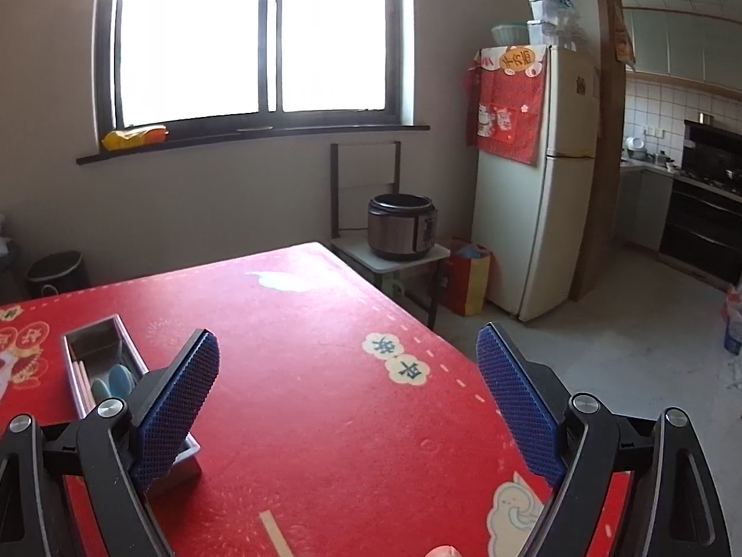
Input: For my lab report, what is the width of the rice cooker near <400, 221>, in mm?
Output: 264
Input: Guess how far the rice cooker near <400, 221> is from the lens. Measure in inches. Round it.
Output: 52
